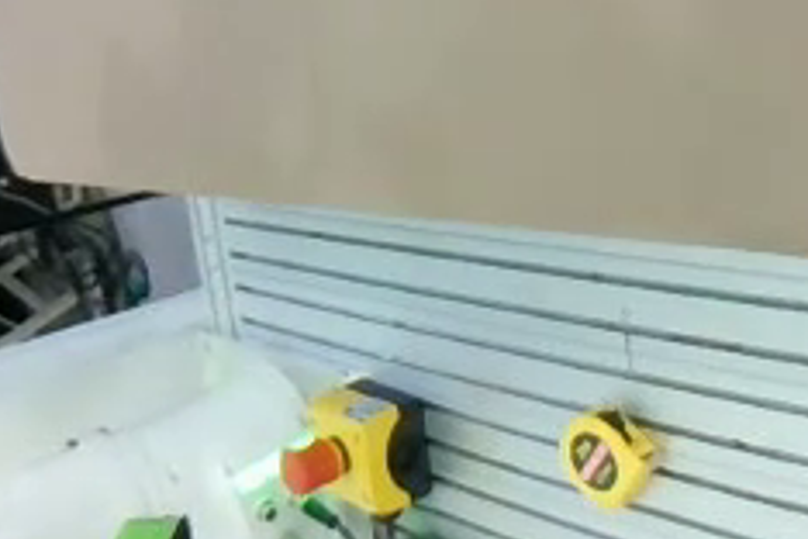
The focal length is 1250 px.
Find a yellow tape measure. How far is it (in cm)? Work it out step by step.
Position in the image: (609, 457)
Edge pixels: (572, 422), (640, 490)
Span in the image = √((640 - 572)² + (490 - 422)²) = 96 px
Real span ≈ 6.0 cm
Depth = focal length × real span / span in the image = 1250 × 6.0 / 96 = 78.1 cm
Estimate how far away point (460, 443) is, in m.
0.898
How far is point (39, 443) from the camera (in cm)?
199.0
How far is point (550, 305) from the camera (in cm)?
79.3
